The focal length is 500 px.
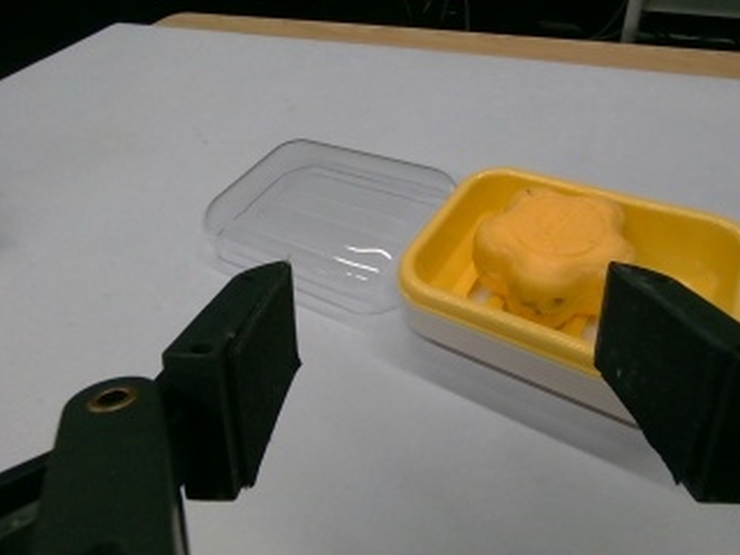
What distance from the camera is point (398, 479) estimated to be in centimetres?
18.6

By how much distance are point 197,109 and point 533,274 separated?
1.149 ft

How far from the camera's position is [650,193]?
0.266m

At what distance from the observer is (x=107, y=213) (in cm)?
34.6

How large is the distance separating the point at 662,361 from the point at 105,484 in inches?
3.06

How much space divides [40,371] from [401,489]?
0.192 metres

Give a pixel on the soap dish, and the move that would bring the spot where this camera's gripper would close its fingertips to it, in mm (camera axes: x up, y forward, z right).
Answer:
(713, 248), offset (19, 88, 127)

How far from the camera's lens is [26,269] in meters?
0.319

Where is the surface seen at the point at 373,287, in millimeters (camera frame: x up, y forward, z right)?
(-5, 254, 2)

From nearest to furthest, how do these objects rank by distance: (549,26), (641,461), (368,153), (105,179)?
(641,461) → (368,153) → (105,179) → (549,26)

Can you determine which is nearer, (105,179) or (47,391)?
(47,391)

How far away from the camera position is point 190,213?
32.8cm

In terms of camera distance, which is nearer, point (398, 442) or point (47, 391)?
point (398, 442)

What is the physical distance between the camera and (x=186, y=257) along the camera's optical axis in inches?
11.74

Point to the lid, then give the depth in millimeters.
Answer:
(317, 213), 304 millimeters

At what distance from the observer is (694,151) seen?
283mm

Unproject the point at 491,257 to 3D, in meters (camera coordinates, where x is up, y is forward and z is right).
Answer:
(0.008, 0.202, 0.050)

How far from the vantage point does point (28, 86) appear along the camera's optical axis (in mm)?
534

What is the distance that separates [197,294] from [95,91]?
0.336 m
